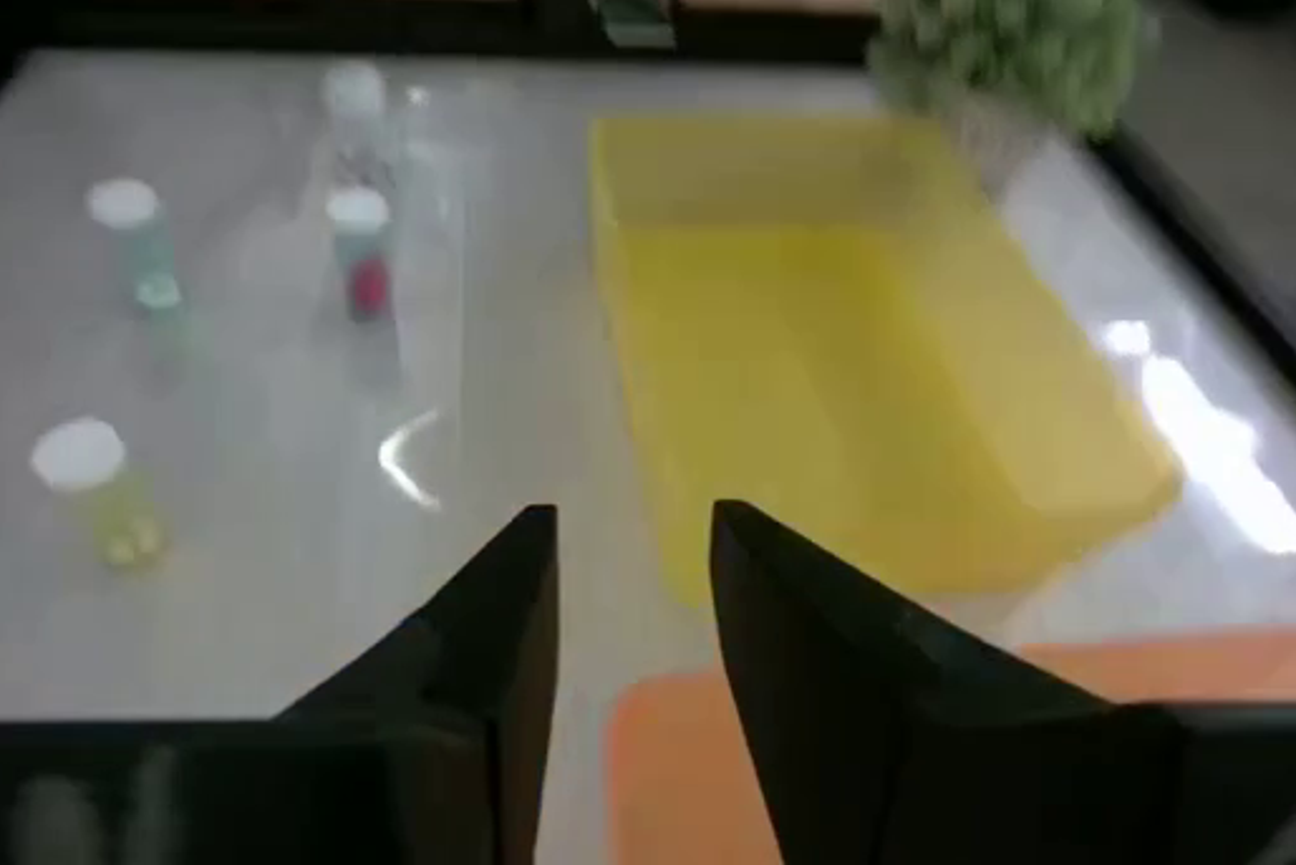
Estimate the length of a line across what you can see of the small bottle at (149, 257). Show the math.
True size ≈ 7.0 cm
Edges: (111, 180), (174, 307)
Size in the image = √((174 - 111)² + (307 - 180)²) = 142 px
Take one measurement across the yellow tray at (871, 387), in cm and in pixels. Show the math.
True size ≈ 20.6 cm
Edges: (620, 362), (1086, 342)
Size in the image = √((1086 - 620)² + (362 - 342)²) = 466 px
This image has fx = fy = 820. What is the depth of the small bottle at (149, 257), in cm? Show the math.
Depth = focal length · true size / size in the image = 820 · 7.0 / 142 = 40.4 cm
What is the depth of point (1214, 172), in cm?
218.5
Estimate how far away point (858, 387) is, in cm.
41.3
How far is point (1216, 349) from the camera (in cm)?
44.2
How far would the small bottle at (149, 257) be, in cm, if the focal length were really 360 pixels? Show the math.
Depth = focal length · true size / size in the image = 360 · 7.0 / 142 = 17.7 cm
